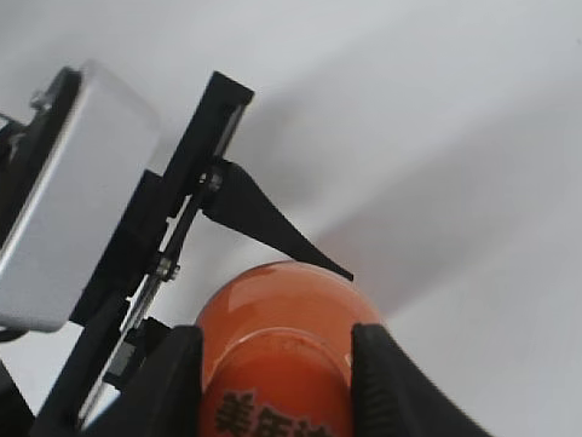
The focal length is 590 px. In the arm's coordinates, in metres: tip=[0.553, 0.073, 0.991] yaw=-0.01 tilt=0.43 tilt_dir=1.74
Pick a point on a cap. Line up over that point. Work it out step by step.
Cap: pixel (278, 435)
Going straight down, the gripper lands at: (279, 372)
Gap right in the image ≈ 0.000 m
Gap up in the image ≈ -0.009 m
Image right, in the arm's axes = (cos(yaw), sin(yaw)) = (cos(-0.01), sin(-0.01)) = (1.000, -0.010)
Image up, in the arm's axes = (-sin(yaw), cos(yaw)) = (0.010, 1.000)
Move = gap right × image right + gap up × image up = 0.000 × (1.000, -0.010) + (-0.009) × (0.010, 1.000) = (0.000, -0.009) m
Target = tip + move = (0.553, 0.073) + (0.000, -0.009) = (0.553, 0.064) m
Distance to move = √(0.000² + (-0.009)²) = 0.009 m
Lined up before moving (within 0.02 m)? 0.009 < 0.02, so yes
